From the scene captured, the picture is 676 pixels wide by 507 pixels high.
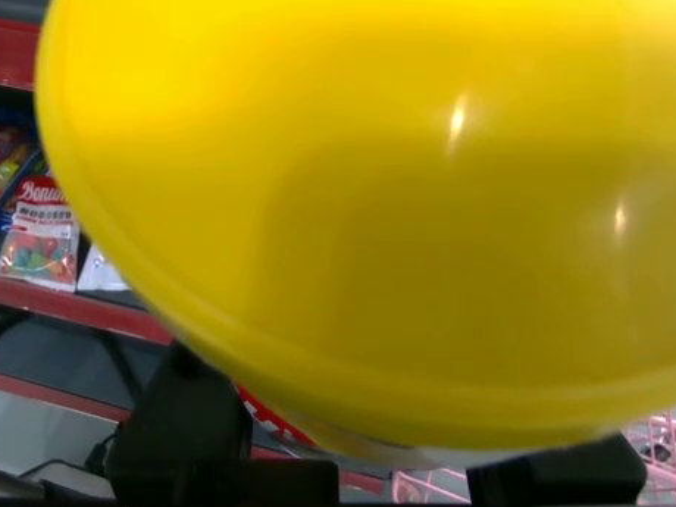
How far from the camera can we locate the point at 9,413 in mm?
1004

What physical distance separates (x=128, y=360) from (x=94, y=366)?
0.235 ft

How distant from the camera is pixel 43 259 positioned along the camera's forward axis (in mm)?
649

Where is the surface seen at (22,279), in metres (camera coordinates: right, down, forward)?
(-0.440, 0.037, 0.644)

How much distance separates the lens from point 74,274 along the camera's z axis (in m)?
0.649

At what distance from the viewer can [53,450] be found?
0.983m

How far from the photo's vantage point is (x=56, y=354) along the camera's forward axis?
1.003 m

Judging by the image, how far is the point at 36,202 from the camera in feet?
2.199

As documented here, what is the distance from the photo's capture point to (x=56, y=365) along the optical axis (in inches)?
39.10

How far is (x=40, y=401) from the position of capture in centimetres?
101.8

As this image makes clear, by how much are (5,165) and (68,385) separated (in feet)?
1.615

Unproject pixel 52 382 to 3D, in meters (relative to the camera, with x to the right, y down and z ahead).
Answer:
(-0.601, 0.272, 0.976)

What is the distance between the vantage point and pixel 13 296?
659 mm

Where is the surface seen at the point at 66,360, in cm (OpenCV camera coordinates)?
(-58.2, 23.0, 99.7)
